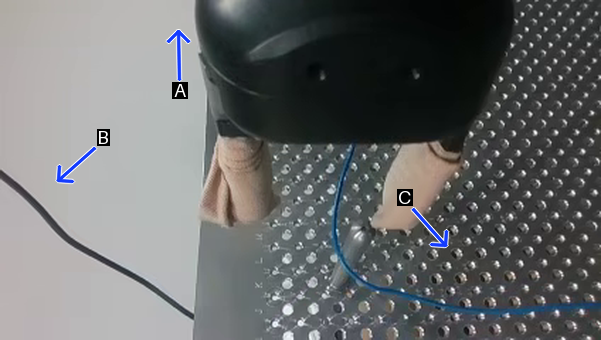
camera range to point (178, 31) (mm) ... 461
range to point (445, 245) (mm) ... 359
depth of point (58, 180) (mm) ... 394
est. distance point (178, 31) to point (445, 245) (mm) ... 345
